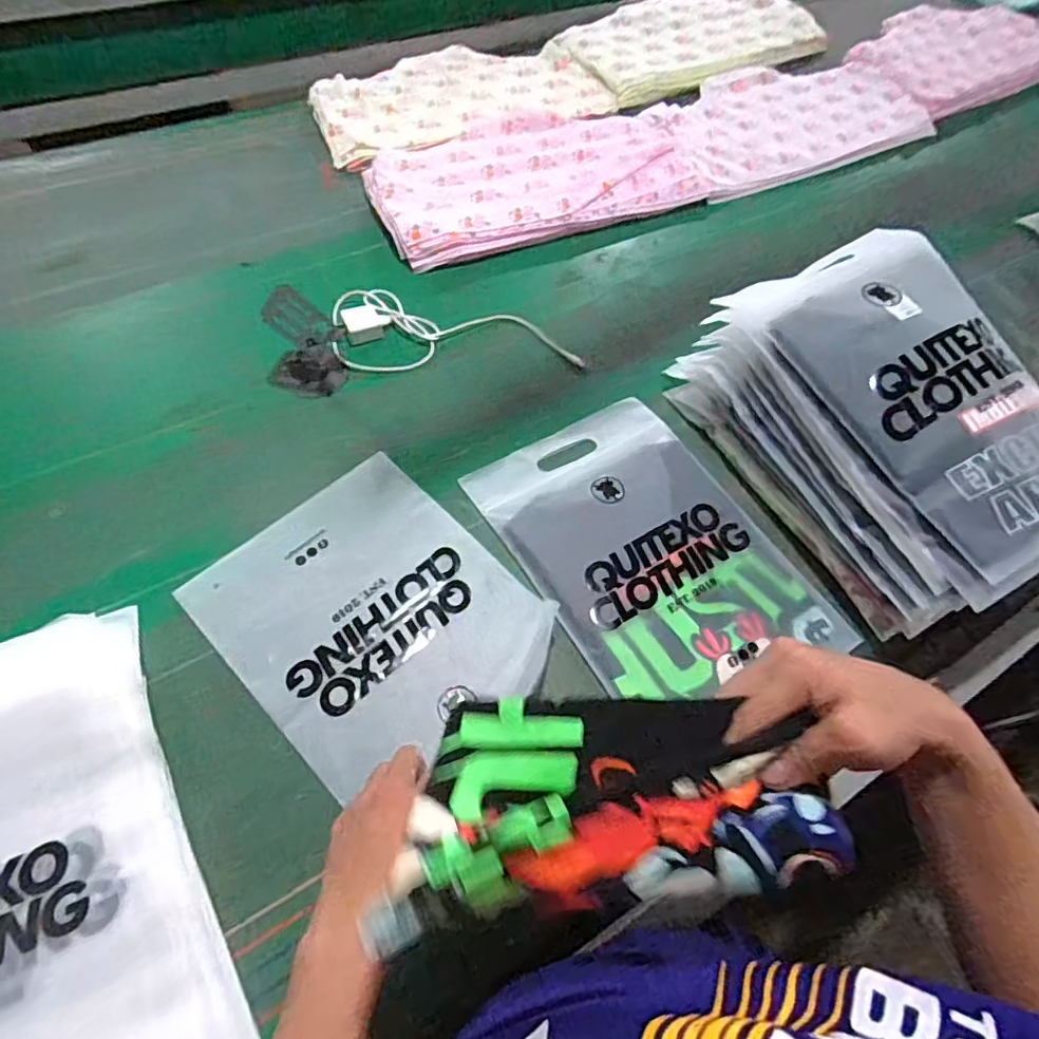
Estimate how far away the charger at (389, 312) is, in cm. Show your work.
Opposite edges: (336, 359), (584, 360)
Real span ≈ 30.4 cm
Span in pixels = √((584 − 336)² + (360 − 359)²) = 248 px
Focal length ≈ 620 px
Depth = focal length × real span / span in pixels = 620 × 30.4 / 248 = 76.0 cm
